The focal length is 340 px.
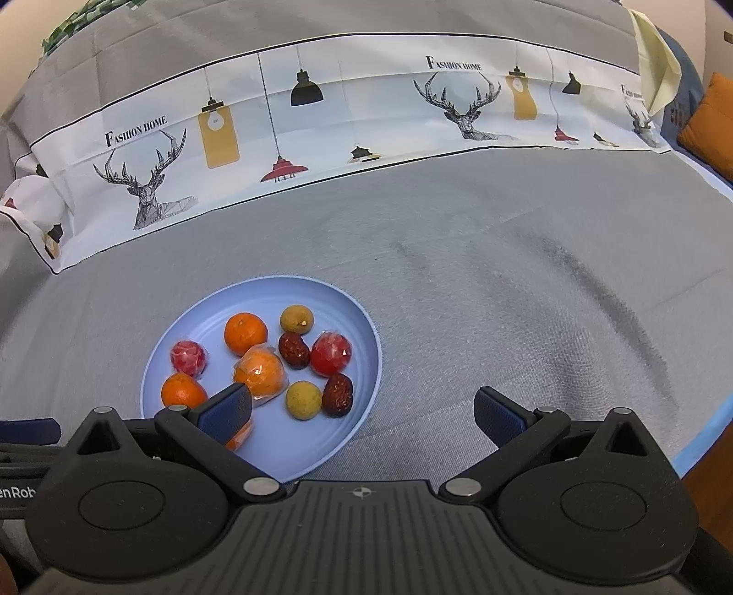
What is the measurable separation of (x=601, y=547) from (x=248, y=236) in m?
0.435

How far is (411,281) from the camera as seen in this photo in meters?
0.322

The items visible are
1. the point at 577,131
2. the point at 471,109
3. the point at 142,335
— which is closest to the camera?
the point at 142,335

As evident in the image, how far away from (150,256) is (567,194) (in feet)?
1.981

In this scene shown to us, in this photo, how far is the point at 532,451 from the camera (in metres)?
0.067

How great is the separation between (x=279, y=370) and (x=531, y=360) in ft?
0.629

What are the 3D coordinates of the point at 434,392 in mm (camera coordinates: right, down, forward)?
(51, 62, 238)

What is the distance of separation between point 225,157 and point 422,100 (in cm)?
37.6

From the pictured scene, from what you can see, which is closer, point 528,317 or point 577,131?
point 528,317

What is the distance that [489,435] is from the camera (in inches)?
4.44

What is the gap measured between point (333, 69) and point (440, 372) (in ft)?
1.764

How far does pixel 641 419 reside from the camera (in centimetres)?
18.9

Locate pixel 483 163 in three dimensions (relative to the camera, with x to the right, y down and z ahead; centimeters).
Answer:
(19.4, -23.4, 49.8)

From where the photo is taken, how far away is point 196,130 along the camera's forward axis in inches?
19.47

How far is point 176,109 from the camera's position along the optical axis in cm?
46.5

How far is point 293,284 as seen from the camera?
1.001ft

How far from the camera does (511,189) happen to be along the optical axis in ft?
1.424

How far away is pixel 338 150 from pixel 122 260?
399 millimetres

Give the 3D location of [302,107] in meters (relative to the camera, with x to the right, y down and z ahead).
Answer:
(-0.108, -0.350, 0.519)

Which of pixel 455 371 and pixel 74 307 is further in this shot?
pixel 74 307

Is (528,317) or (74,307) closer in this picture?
(528,317)

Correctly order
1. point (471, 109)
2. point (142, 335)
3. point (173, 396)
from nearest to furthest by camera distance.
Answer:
point (173, 396), point (142, 335), point (471, 109)

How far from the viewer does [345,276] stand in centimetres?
33.7
